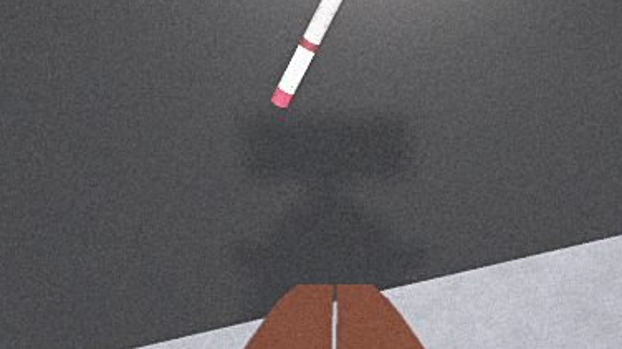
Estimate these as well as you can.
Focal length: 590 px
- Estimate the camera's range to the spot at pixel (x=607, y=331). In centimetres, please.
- 116.4 centimetres
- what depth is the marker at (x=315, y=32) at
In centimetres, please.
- 37.0 centimetres
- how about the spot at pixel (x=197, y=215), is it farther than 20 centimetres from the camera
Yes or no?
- yes
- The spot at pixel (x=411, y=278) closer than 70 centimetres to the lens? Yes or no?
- yes
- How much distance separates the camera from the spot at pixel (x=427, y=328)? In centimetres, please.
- 119.9 centimetres
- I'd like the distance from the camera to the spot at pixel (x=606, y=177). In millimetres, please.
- 402 millimetres
